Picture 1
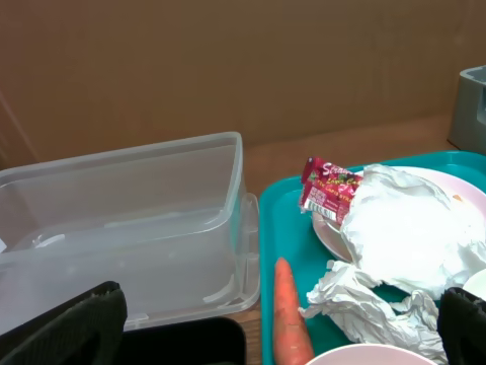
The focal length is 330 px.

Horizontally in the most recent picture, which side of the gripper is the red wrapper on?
right
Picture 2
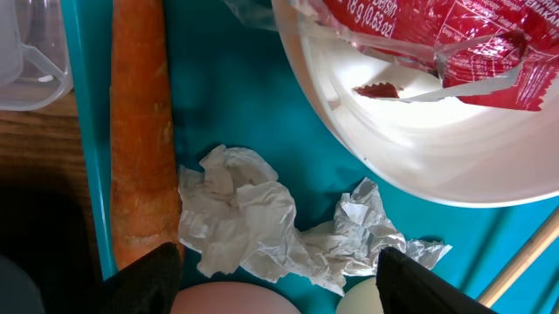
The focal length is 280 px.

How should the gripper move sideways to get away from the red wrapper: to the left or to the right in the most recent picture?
left
